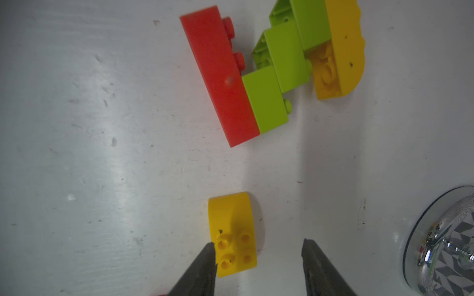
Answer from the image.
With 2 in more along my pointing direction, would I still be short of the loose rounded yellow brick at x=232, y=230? no
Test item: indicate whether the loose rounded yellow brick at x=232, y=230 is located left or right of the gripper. The answer is left.
